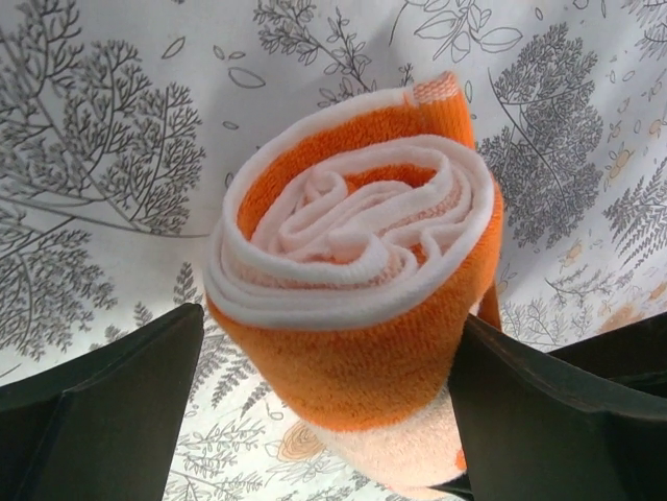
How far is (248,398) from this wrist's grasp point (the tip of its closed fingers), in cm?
7.7

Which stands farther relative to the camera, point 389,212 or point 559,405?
point 389,212

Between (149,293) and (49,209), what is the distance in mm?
41

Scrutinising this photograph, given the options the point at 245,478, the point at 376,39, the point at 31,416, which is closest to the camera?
the point at 31,416

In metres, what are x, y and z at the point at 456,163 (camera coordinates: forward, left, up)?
(0.119, -0.033, 0.023)

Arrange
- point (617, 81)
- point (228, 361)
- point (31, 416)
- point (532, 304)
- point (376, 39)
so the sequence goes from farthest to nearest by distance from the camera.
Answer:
point (532, 304) → point (617, 81) → point (228, 361) → point (376, 39) → point (31, 416)

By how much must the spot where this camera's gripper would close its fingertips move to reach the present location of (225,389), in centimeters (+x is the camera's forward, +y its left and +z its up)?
(4.2, 4.1, -3.9)

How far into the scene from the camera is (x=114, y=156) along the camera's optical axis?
0.395 ft

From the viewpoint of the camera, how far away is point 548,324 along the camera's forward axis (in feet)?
1.040

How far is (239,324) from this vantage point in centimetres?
11.0

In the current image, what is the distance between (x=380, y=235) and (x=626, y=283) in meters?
0.323

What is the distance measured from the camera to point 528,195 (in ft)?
0.733

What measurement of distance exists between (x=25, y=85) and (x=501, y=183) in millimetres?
183

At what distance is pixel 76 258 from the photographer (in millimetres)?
130

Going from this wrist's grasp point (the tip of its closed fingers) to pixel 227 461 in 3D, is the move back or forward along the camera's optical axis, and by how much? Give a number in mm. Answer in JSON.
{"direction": "forward", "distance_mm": 70}

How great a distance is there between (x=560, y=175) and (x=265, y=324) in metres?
0.186

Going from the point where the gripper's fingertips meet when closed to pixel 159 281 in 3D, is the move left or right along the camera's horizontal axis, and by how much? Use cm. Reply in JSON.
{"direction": "left", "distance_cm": 5.3}

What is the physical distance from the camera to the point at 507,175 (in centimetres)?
20.7

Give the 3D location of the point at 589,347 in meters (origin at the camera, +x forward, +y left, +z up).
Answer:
(0.179, -0.102, -0.039)

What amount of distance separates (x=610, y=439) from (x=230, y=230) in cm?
9.0

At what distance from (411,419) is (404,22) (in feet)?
0.397

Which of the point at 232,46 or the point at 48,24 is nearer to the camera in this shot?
the point at 48,24

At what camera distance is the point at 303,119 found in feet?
0.423

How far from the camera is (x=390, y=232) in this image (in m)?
0.112

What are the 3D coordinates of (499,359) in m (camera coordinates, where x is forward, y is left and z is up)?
(0.099, -0.037, -0.024)

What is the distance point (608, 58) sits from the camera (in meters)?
0.198
